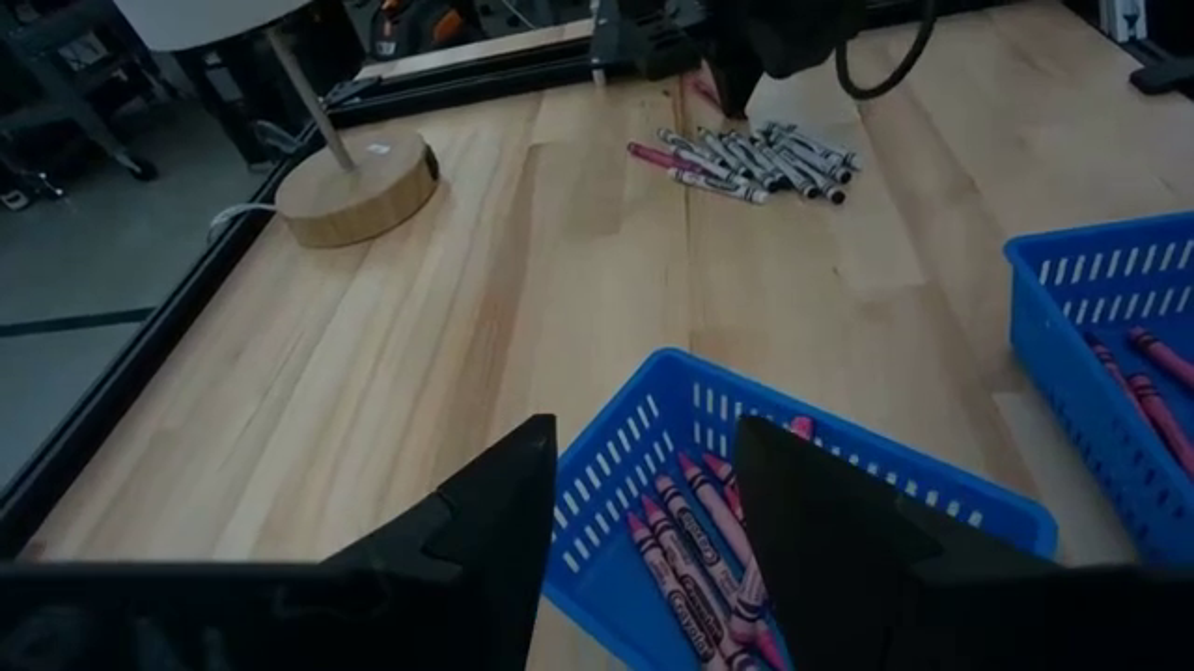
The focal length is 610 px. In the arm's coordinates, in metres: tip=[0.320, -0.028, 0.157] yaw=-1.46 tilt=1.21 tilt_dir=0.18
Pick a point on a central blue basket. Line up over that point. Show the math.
Central blue basket: pixel (674, 410)
Where the gripper would land: below the picture
Error right in the picture ≈ -0.001 m
Error up in the picture ≈ 0.115 m
Picture right, in the arm's axes = (cos(yaw), sin(yaw)) = (cos(-1.46), sin(-1.46)) = (0.111, -0.994)
Picture up, in the arm's axes = (-sin(yaw), cos(yaw)) = (0.994, 0.111)
Move = error right × picture right + error up × picture up = -0.001 × (0.111, -0.994) + 0.115 × (0.994, 0.111) = (0.114, 0.014) m
Goal = tip + move = (0.320, -0.028) + (0.114, 0.014) = (0.434, -0.014) m
Distance to move = √(0.114² + 0.014²) = 0.115 m
Lined up already (within 0.02 m)? 0.115 ≥ 0.02, so no
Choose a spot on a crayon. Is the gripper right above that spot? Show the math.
Crayon: pixel (1150, 345)
Where the gripper would land: below the picture
Error right in the picture ≈ 0.213 m
Error up in the picture ≈ 0.131 m
Picture right, in the arm's axes = (cos(yaw), sin(yaw)) = (cos(-1.46), sin(-1.46)) = (0.111, -0.994)
Picture up, in the arm's axes = (-sin(yaw), cos(yaw)) = (0.994, 0.111)
Move = error right × picture right + error up × picture up = 0.213 × (0.111, -0.994) + 0.131 × (0.994, 0.111) = (0.154, -0.197) m
Goal = tip + move = (0.320, -0.028) + (0.154, -0.197) = (0.474, -0.225) m
Distance to move = √(0.154² + (-0.197)²) = 0.250 m
Lined up (within 0.02 m)? 0.250 ≥ 0.02, so no
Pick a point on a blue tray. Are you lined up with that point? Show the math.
Blue tray: pixel (1101, 276)
Where the gripper would land: below the picture
Error right in the picture ≈ 0.198 m
Error up in the picture ≈ 0.153 m
Picture right, in the arm's axes = (cos(yaw), sin(yaw)) = (cos(-1.46), sin(-1.46)) = (0.111, -0.994)
Picture up, in the arm's axes = (-sin(yaw), cos(yaw)) = (0.994, 0.111)
Move = error right × picture right + error up × picture up = 0.198 × (0.111, -0.994) + 0.153 × (0.994, 0.111) = (0.174, -0.180) m
Goal = tip + move = (0.320, -0.028) + (0.174, -0.180) = (0.494, -0.208) m
Distance to move = √(0.174² + (-0.180)²) = 0.250 m
Lined up (within 0.02 m)? 0.250 ≥ 0.02, so no
